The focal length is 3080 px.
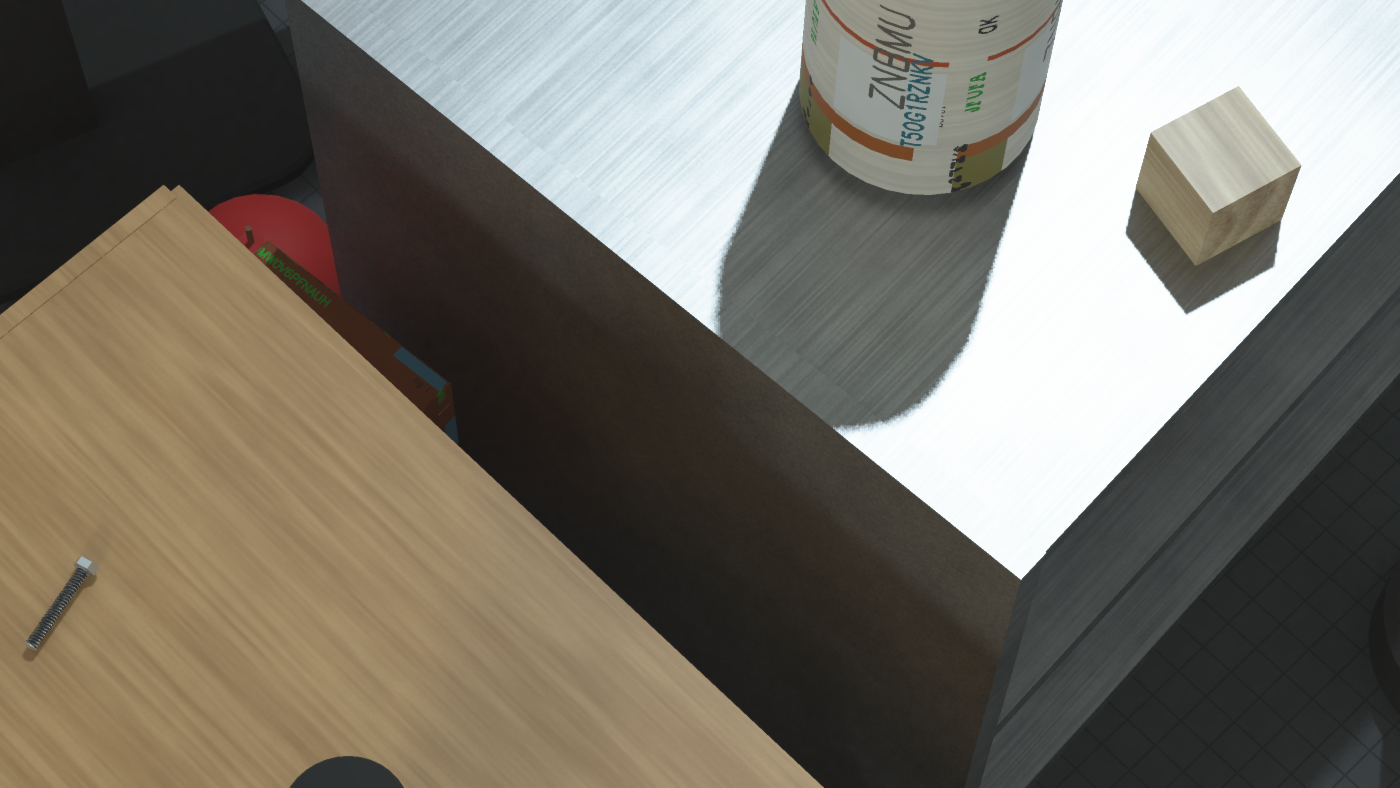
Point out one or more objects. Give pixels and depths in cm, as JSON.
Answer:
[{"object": "bolt", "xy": [62, 600], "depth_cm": 87.7}]

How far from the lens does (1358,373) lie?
121.7 cm

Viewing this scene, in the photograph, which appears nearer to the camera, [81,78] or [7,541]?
[7,541]

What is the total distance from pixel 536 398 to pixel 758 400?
161mm

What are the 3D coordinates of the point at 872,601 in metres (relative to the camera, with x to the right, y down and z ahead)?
(0.054, 0.065, 0.963)

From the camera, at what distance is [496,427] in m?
1.11

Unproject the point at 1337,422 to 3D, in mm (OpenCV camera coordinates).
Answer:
(250, 11, 1207)

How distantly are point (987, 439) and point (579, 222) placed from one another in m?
0.14

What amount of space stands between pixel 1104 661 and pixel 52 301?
0.44 m

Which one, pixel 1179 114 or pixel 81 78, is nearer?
pixel 1179 114

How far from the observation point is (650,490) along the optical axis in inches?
40.92

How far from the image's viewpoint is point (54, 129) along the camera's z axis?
124.8 centimetres

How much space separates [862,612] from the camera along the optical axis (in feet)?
3.20

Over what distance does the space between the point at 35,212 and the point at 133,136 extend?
5.1 cm

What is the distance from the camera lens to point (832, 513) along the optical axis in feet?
3.07

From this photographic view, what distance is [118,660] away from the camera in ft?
2.87

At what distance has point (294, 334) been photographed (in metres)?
0.92

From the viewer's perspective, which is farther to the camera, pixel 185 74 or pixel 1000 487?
pixel 185 74
